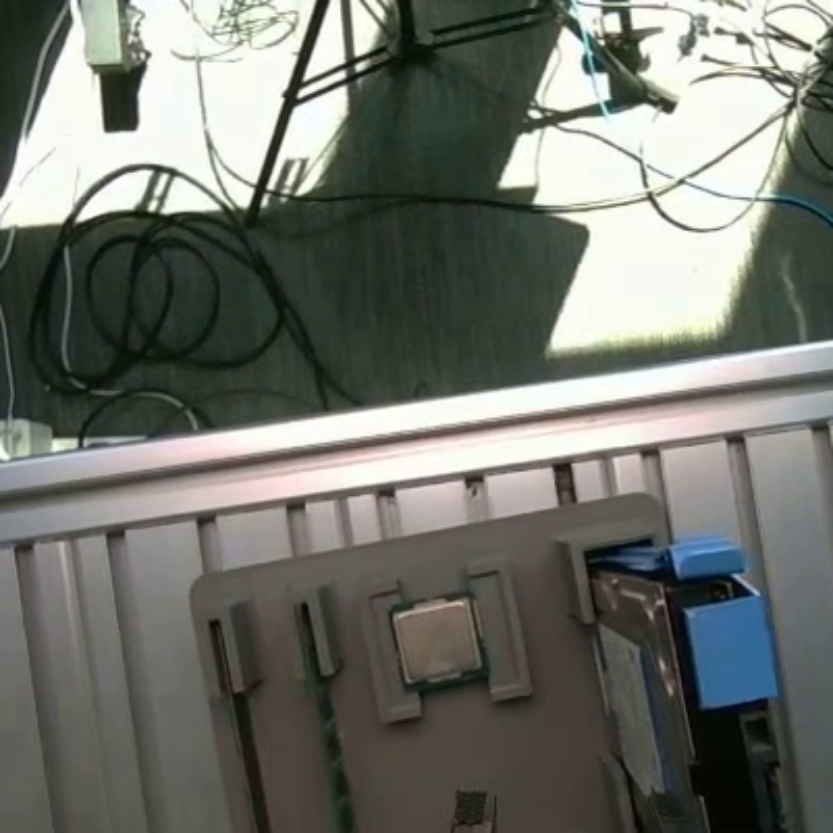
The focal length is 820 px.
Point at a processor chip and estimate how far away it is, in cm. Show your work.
Location: (435, 632)
Opposite edges: (397, 649), (479, 634)
Size in pixels = √((479 - 397)² + (649 - 634)²) = 83 px
True size ≈ 3.5 cm
Distance from the camera = focal length · true size / size in pixels = 820 · 3.5 / 83 = 34.6 cm
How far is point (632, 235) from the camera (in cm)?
122.6
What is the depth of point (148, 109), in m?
1.201
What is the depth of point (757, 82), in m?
1.234
